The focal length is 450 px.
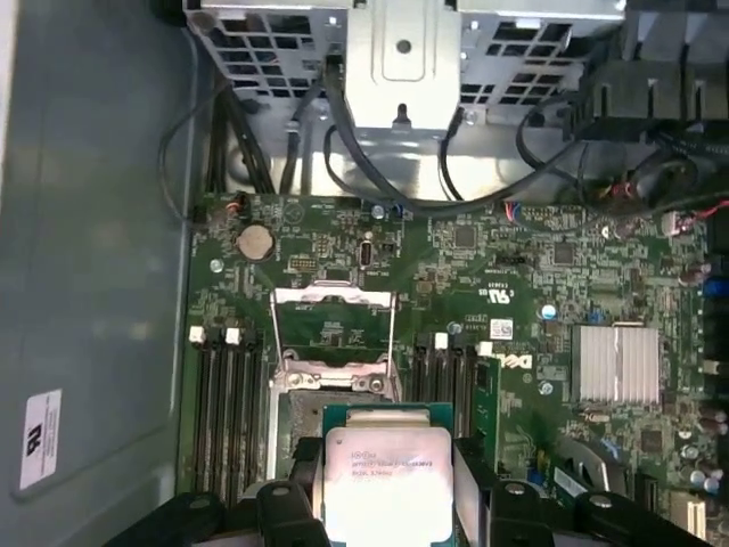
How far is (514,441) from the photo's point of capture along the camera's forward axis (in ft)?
0.844

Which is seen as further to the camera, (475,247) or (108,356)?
(475,247)

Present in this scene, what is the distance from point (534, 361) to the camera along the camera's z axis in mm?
260

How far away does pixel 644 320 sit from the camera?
25.7 centimetres

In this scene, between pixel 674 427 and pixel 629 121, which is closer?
pixel 629 121

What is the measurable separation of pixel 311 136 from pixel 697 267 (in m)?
0.244

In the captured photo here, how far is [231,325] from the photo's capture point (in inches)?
10.42

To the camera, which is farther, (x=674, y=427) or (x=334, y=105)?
(x=674, y=427)

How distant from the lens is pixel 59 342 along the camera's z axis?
161 millimetres

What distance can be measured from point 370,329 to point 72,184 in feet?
0.534

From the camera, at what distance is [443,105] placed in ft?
0.618

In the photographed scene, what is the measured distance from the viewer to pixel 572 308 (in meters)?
0.261

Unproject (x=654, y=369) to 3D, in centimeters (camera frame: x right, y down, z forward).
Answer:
(16.3, 5.1, 24.8)

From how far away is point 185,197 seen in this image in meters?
0.262

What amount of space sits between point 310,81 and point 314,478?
216mm

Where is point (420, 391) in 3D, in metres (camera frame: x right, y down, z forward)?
(0.033, 0.064, 0.256)

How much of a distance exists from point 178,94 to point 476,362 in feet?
0.728
